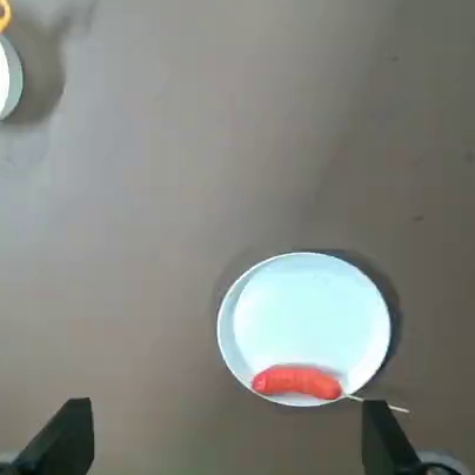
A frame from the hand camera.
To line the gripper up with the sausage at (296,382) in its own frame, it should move 5 centimetres to the right and 13 centimetres down.
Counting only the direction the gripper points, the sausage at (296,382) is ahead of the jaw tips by 33 centimetres.
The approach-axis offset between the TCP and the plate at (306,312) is 34 centimetres.
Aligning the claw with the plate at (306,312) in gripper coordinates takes 6 centimetres to the right and 6 centimetres down.
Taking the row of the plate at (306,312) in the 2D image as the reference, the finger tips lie below it.
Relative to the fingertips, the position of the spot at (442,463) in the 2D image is lower.
